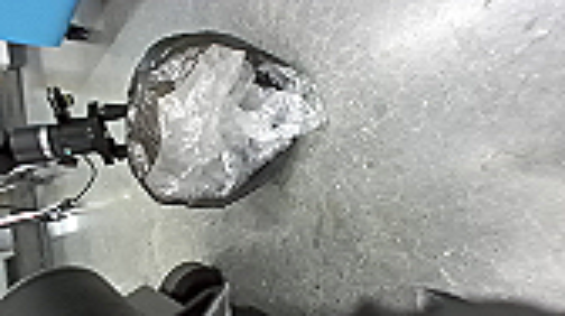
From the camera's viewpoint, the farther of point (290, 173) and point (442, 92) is point (290, 173).
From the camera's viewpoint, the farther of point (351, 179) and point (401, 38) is point (351, 179).
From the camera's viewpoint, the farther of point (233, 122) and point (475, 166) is point (233, 122).
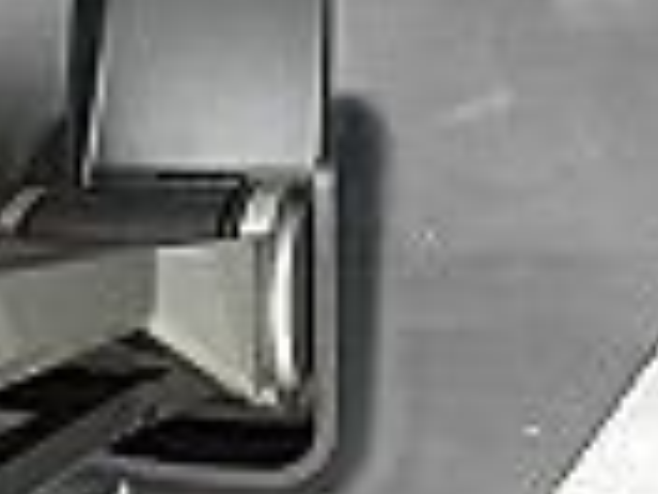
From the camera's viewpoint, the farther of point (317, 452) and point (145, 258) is point (317, 452).
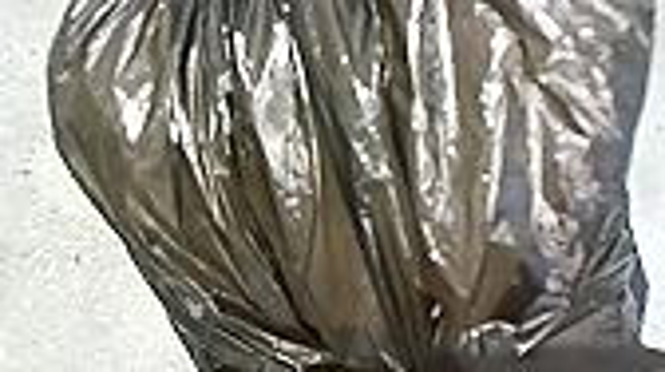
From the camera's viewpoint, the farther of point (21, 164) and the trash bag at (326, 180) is point (21, 164).
